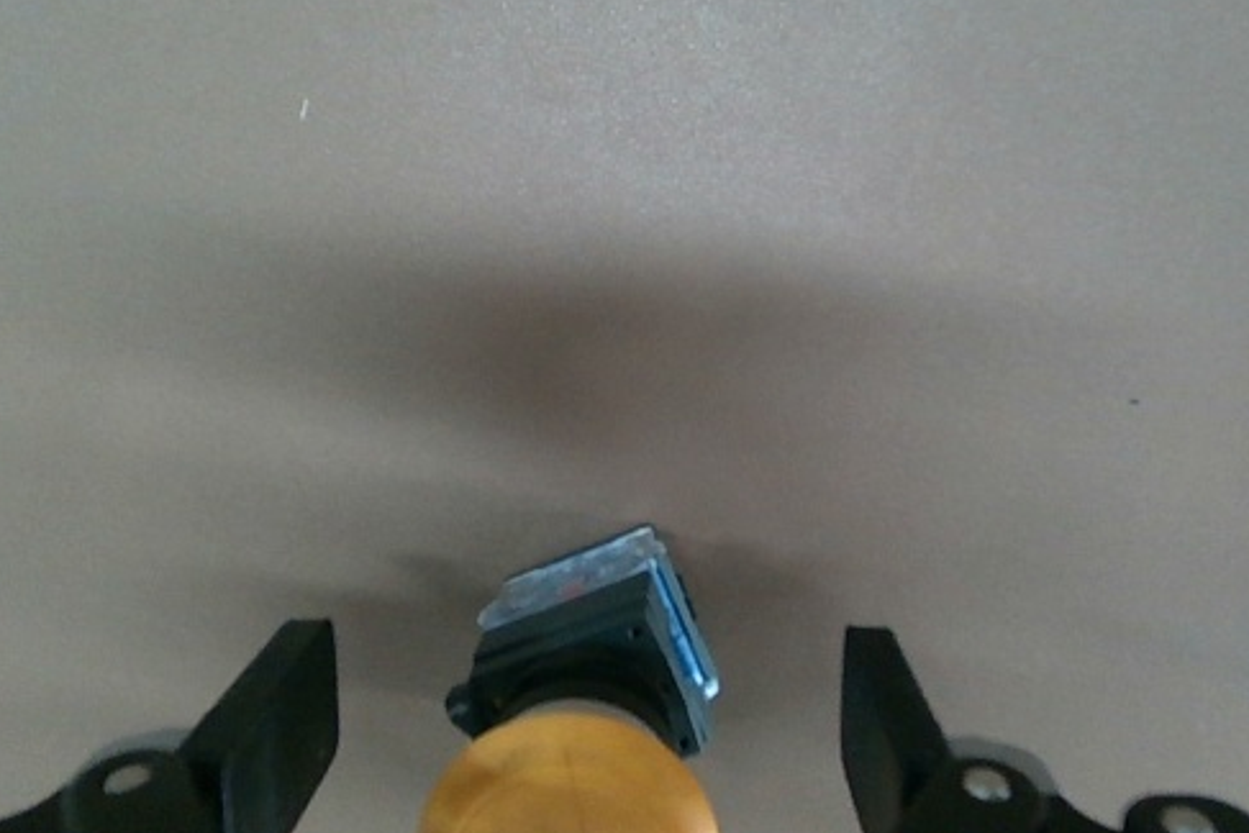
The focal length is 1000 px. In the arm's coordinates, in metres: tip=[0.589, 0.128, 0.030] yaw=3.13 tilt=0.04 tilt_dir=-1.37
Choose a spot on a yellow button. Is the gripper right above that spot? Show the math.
Yellow button: at (573, 811)
Going straight down, the gripper lands at: (597, 662)
Offset right in the image ≈ 0.000 m
Offset up in the image ≈ 0.003 m
Image right, in the arm's axes = (cos(yaw), sin(yaw)) = (cos(3.13), sin(3.13)) = (-1.000, 0.012)
Image up, in the arm's axes = (-sin(yaw), cos(yaw)) = (-0.012, -1.000)
Move = offset right × image right + offset up × image up = 0.000 × (-1.000, 0.012) + 0.003 × (-0.012, -1.000) = (0.000, -0.003) m
Goal = tip + move = (0.589, 0.128) + (0.000, -0.003) = (0.589, 0.125) m
Length of the move = √(0.000² + (-0.003)²) = 0.003 m
Lined up (within 0.02 m)? 0.003 < 0.02, so yes
